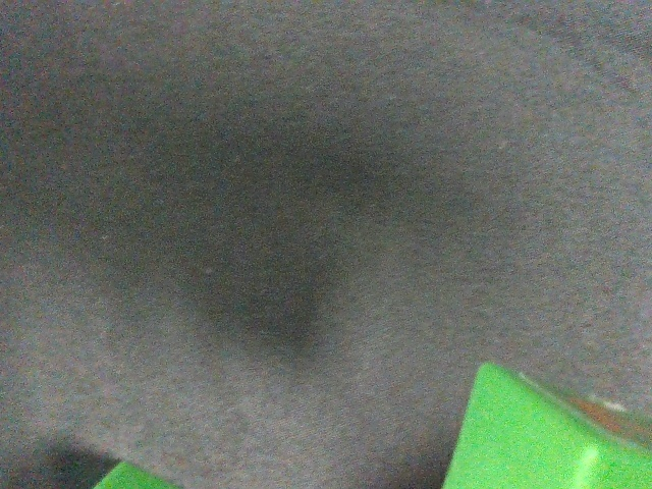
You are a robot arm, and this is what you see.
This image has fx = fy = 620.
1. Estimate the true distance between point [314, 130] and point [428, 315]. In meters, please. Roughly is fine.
around 0.06 meters
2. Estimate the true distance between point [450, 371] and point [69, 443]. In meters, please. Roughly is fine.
around 0.11 meters
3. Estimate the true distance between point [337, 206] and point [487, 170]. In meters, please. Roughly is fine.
around 0.04 meters
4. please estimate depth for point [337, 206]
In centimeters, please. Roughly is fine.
around 17 centimeters
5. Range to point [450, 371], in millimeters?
around 171 millimeters
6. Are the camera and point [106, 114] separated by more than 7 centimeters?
yes
